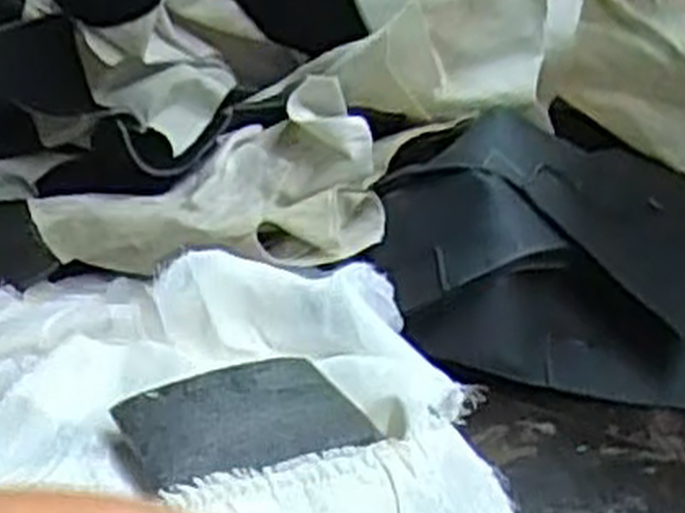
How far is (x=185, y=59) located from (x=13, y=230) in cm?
15.3

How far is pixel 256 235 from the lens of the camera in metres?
0.616

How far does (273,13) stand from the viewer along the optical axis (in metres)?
0.737

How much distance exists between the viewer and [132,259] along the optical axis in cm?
62.2

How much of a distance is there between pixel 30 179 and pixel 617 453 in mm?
385

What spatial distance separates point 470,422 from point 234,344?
126 mm

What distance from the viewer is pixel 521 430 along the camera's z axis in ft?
1.791

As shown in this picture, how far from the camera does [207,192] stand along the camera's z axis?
24.72 inches

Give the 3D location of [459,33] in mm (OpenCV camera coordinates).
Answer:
(62, -125, 635)

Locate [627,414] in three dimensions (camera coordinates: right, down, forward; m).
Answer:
(0.145, 0.084, 0.569)

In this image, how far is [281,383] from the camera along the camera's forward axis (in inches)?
18.94

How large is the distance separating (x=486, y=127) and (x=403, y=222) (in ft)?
0.231

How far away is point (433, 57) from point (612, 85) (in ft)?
0.347

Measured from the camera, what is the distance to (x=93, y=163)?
663 mm

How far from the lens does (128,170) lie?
649 mm

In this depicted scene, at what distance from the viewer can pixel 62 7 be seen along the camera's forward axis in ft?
2.083

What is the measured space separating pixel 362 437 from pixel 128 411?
0.348ft

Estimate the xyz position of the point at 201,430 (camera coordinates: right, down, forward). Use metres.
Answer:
(-0.062, 0.076, 0.453)
